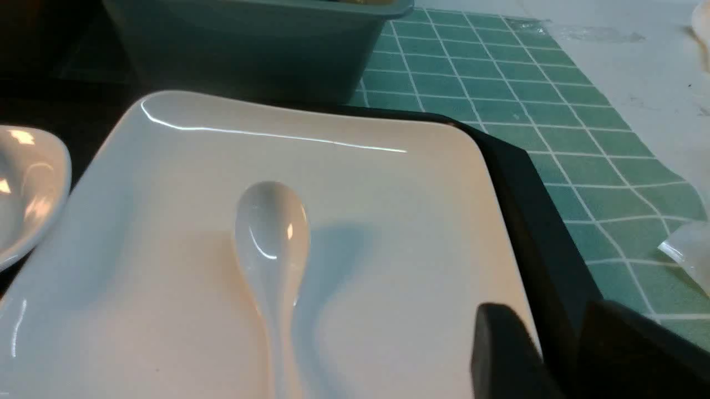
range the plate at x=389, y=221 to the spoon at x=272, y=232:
7.0 cm
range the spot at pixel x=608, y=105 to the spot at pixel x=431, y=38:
19.3 cm
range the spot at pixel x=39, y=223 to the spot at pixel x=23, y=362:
6.8 cm
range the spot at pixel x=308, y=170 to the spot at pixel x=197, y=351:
13.9 cm
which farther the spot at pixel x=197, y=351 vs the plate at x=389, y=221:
the plate at x=389, y=221
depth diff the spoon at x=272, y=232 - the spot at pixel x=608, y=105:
-19.9 cm
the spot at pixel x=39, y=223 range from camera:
24.1 cm
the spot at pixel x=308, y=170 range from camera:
32.8 cm
